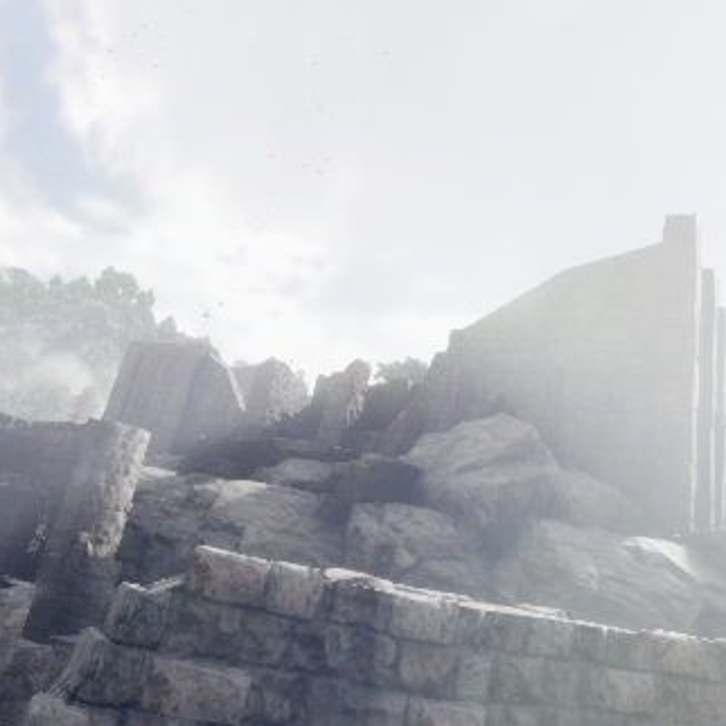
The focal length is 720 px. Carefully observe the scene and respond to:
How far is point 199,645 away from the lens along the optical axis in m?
6.20

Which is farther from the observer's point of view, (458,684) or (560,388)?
(560,388)

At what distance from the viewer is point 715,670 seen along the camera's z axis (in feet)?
26.3

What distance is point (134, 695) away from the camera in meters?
6.00

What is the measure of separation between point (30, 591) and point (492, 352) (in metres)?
20.6

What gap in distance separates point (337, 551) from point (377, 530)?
106 inches

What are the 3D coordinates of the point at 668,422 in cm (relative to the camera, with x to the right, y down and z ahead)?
(1125, 213, 2620)

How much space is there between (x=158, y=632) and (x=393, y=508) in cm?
1619

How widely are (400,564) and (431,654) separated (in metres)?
13.2

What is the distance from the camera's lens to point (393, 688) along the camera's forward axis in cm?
668

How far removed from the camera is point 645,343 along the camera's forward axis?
91.1ft

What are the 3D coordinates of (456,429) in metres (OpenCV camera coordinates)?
(3.57, 2.38, 27.16)

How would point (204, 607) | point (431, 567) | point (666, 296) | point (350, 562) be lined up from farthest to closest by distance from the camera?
point (666, 296) → point (350, 562) → point (431, 567) → point (204, 607)

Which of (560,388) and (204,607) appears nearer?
(204,607)

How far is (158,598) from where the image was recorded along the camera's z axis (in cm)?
612

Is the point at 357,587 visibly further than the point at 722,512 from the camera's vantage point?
No

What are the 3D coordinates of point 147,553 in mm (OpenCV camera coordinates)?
(-6415, 5632, 23384)

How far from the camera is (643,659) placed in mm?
7705

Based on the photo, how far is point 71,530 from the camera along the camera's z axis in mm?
21192

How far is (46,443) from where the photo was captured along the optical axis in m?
24.0

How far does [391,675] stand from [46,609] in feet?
54.6

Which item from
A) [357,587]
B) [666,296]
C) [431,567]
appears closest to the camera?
[357,587]

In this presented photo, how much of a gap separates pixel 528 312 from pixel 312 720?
26.1m
